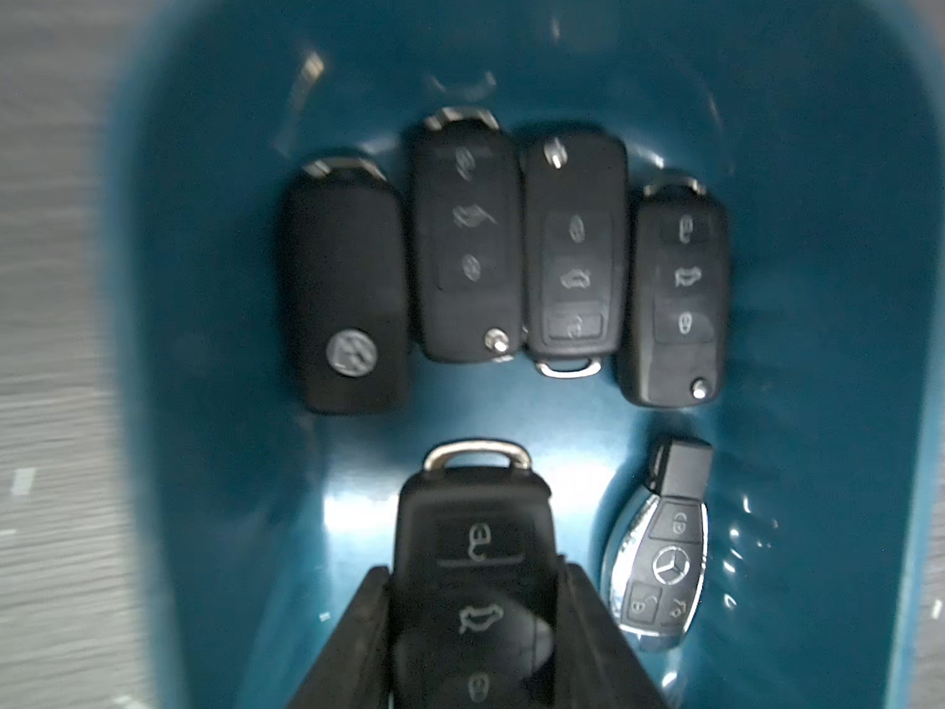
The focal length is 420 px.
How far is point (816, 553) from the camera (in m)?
0.111
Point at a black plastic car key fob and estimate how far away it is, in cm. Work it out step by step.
Pixel: (475, 548)
Edge pixels: (392, 591), (555, 591)
Span in pixels = 555 - 392 = 163 px
True span ≈ 3.0 cm
Depth = focal length · true span / span in pixels = 420 · 3.0 / 163 = 7.7 cm
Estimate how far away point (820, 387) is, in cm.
10.7
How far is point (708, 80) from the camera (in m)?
0.104
